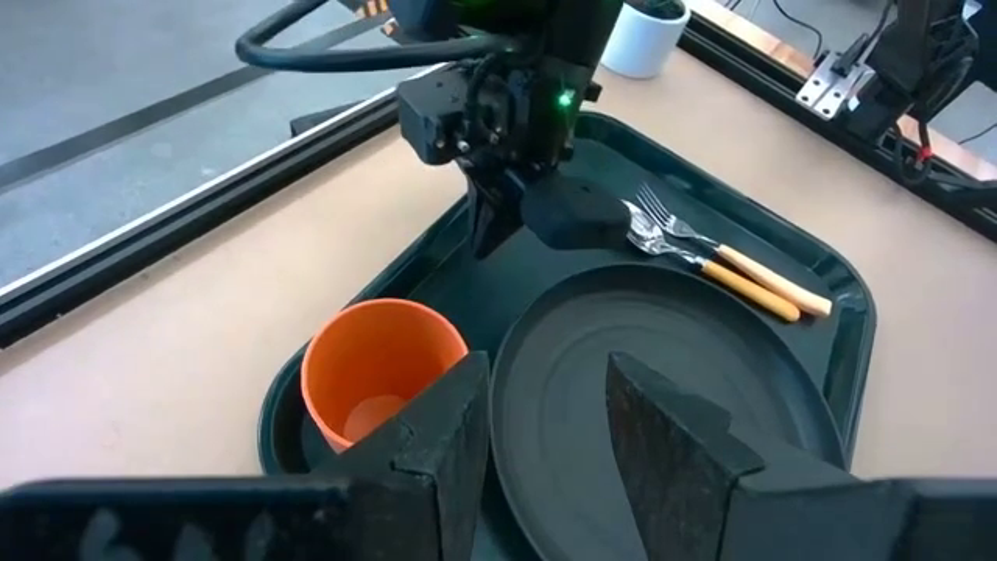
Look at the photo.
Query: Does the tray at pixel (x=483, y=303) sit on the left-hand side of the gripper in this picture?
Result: Yes
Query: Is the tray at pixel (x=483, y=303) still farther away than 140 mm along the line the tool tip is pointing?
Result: Yes
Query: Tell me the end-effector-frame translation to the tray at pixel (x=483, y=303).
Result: Left by 26 mm; down by 94 mm; forward by 274 mm
